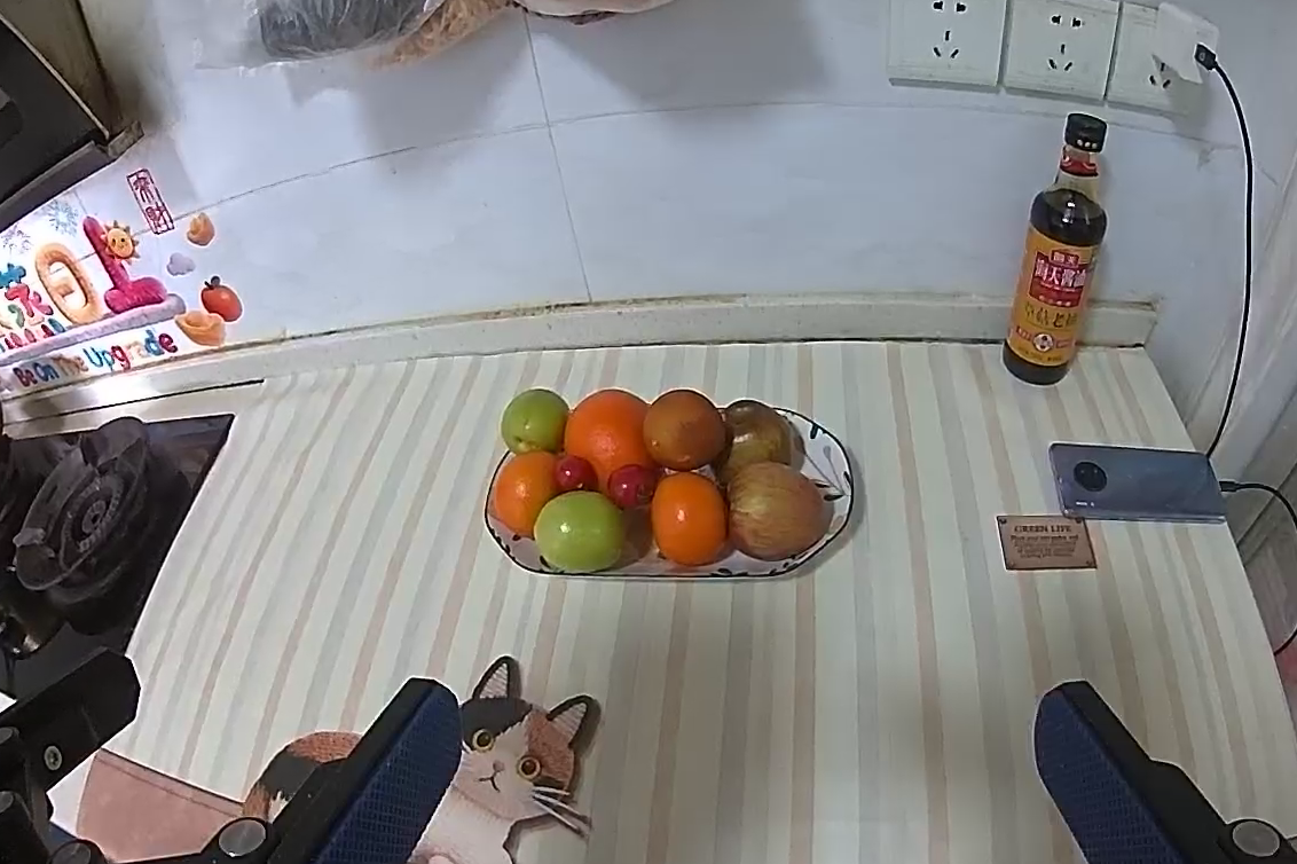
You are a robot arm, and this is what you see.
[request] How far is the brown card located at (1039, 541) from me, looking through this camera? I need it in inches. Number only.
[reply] 19.3
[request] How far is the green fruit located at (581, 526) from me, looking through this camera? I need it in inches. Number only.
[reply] 17.7
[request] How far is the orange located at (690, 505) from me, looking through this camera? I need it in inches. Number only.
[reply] 17.9
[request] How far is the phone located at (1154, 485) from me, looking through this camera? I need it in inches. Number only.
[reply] 20.0
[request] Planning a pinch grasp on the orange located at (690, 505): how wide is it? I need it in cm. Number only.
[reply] 4.9
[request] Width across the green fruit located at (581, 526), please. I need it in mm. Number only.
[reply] 60
